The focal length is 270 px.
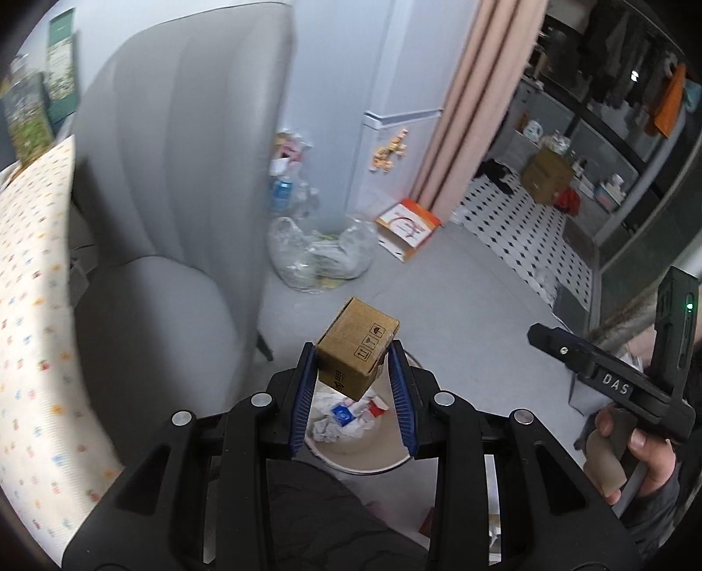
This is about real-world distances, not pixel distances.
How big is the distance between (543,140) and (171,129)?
2783mm

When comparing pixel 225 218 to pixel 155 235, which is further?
pixel 155 235

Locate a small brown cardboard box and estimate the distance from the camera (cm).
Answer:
(358,347), 11.6 cm

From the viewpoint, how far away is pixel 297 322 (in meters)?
0.913

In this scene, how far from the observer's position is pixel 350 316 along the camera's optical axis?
12.5cm

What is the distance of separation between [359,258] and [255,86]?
0.705 meters

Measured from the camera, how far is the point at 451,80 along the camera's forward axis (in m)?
0.773

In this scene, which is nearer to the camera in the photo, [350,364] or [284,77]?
[350,364]

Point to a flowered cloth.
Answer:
(31, 308)

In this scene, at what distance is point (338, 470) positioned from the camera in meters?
0.341

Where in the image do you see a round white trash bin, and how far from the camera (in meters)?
(364, 467), 0.371 meters

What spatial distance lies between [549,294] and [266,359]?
1.489m

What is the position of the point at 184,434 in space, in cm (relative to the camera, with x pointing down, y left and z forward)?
(4.1, 4.5, 5.4)

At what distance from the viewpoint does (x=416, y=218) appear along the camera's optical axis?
3.856 feet

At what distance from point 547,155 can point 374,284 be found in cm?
204.1

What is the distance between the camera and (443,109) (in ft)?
2.910

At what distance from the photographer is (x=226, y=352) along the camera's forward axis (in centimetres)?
39.2

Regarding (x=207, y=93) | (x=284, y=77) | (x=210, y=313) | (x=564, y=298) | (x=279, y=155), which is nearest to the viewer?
(x=284, y=77)

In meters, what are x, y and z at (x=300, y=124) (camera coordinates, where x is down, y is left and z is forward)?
(-0.588, 0.187, 0.877)

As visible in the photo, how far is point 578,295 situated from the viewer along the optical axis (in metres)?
1.299

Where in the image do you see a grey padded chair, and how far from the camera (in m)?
(176, 220), 0.400 m
